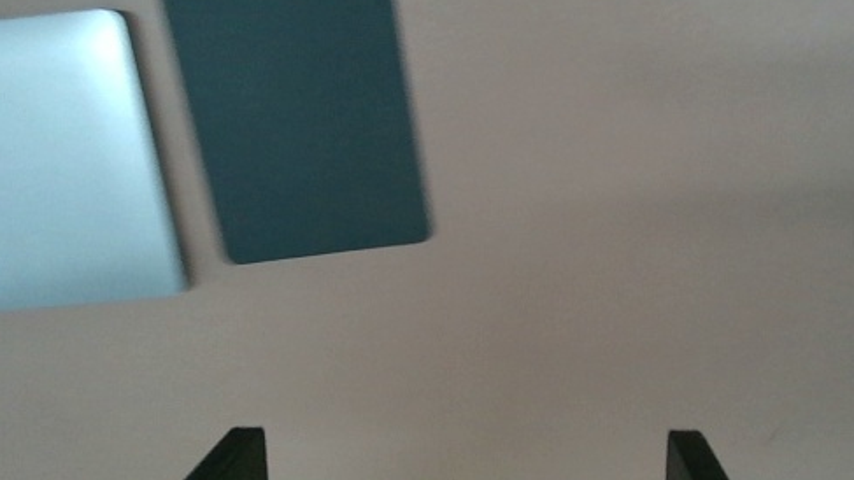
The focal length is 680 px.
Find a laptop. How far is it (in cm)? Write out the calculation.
Location: (56, 218)
Opposite edges: (38, 17), (64, 304)
Apparent size = √((64 − 38)² + (304 − 17)²) = 288 px
Real size ≈ 21.4 cm
Depth = focal length × real size / apparent size = 680 × 21.4 / 288 = 50.5 cm
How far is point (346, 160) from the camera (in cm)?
49.4
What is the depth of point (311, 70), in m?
0.48
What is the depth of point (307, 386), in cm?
54.2
